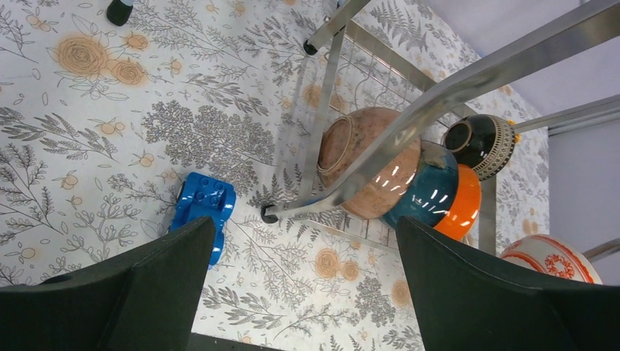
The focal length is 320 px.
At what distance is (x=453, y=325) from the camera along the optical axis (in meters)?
0.092

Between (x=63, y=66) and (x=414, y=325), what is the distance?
21.96 inches

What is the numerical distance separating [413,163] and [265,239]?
0.642 ft

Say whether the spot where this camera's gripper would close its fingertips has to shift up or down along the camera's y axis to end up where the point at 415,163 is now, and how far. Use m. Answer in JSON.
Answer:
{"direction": "up", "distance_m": 0.034}

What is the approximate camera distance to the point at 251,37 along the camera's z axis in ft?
1.391

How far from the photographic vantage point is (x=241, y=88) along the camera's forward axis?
0.402m

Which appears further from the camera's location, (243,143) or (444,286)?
(243,143)

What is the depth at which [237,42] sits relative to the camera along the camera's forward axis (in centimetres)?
41.2

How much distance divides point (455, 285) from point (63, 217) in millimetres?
331

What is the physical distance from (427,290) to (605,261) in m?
0.895

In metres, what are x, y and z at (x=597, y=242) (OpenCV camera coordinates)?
(0.688, 0.153, 0.747)

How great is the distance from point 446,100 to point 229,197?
0.235 meters

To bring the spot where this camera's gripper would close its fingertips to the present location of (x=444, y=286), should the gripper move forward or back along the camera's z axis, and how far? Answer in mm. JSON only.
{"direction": "back", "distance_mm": 52}

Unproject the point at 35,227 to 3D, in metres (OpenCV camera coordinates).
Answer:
(-0.242, 0.043, 0.273)

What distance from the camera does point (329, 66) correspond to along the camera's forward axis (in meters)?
0.333

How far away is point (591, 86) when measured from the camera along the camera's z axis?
76.9cm

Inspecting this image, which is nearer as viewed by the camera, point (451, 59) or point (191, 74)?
point (191, 74)

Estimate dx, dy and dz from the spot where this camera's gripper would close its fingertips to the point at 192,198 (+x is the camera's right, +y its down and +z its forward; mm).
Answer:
(-119, 1, 169)

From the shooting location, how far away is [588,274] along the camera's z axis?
0.306m

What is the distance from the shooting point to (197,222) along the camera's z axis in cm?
12.8

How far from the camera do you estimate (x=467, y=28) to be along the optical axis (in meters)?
0.707

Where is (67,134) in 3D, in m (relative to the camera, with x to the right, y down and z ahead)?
(-0.233, -0.043, 0.297)

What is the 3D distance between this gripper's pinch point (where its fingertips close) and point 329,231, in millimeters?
291

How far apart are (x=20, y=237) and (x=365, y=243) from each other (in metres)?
0.386

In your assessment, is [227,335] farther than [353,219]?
No

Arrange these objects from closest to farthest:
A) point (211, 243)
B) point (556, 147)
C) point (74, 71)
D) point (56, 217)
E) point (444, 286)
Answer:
1. point (444, 286)
2. point (211, 243)
3. point (56, 217)
4. point (74, 71)
5. point (556, 147)

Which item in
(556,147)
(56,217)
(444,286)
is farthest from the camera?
(556,147)
